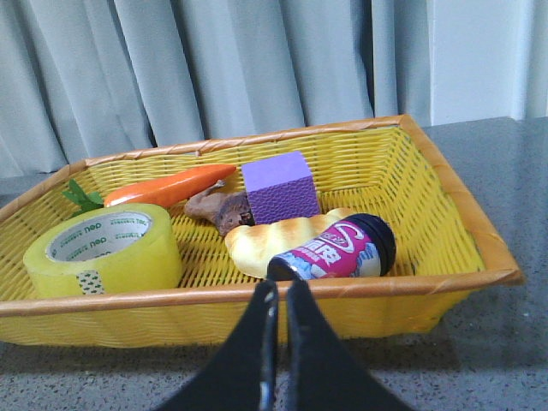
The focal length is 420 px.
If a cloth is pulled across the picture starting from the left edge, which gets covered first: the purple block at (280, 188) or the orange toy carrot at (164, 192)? The orange toy carrot
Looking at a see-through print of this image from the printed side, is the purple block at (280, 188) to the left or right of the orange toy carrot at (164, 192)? Right
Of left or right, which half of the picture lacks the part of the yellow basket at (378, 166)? Left
